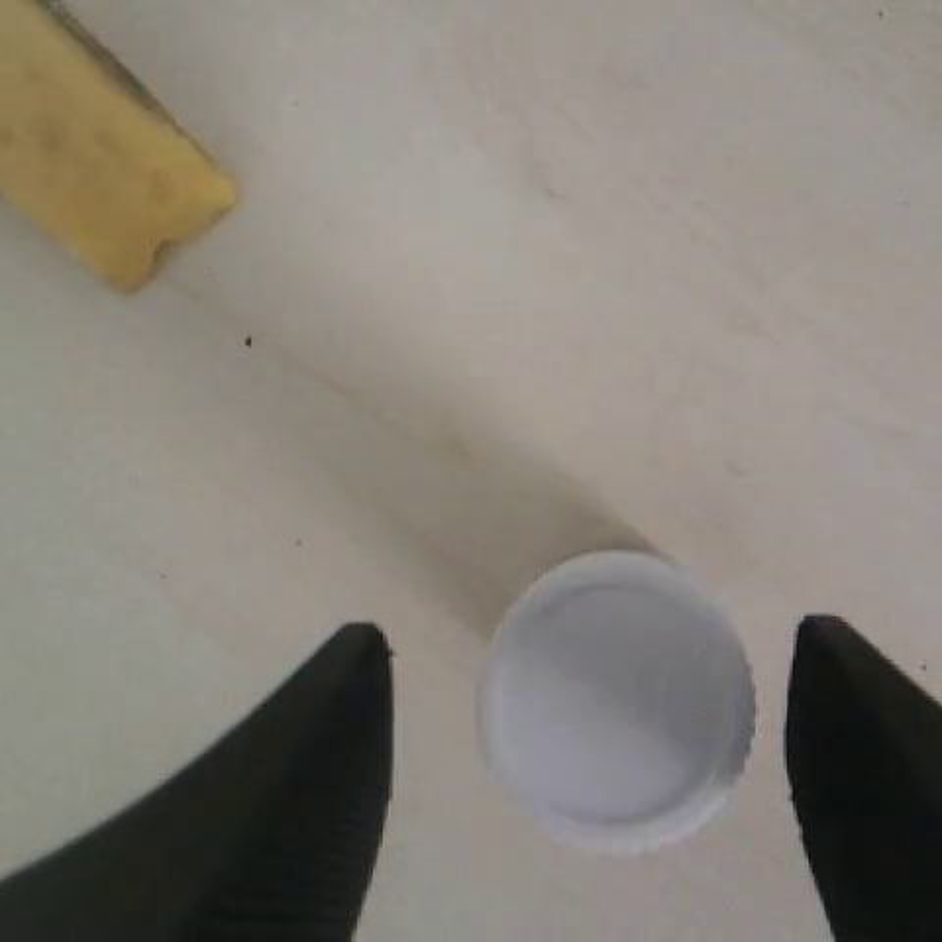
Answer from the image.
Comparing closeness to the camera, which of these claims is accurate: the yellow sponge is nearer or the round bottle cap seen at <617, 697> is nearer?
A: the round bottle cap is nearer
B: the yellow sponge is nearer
A

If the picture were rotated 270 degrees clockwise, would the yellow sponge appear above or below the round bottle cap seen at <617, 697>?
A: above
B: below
B

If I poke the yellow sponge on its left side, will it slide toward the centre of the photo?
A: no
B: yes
B

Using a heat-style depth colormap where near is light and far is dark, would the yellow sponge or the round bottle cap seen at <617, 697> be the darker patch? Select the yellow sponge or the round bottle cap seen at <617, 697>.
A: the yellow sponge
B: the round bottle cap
A

